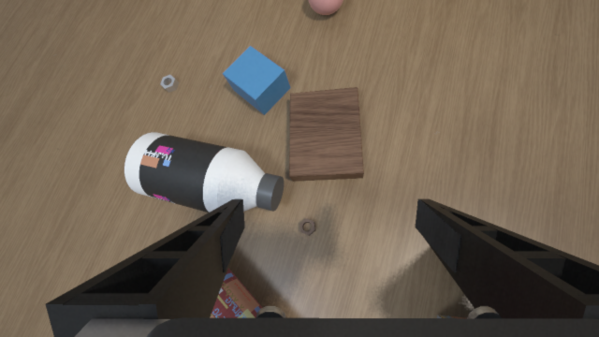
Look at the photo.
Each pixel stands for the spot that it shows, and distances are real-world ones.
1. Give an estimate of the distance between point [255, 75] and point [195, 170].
4.4 inches
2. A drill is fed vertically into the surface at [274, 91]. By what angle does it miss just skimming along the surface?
0°
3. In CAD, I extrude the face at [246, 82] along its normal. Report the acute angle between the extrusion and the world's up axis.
0°
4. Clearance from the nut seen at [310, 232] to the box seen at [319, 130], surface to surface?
1.4 inches
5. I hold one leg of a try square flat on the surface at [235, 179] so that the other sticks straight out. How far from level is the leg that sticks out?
57°
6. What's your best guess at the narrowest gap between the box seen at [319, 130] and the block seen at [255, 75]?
0.6 inches
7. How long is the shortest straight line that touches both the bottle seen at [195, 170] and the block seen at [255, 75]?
2.0 inches
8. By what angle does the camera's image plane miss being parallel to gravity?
70°
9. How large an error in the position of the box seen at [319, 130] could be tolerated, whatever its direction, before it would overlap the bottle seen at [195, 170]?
0.3 inches
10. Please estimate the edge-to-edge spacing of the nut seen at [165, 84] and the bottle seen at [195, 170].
2.9 inches
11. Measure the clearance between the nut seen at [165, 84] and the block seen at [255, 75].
2.8 inches
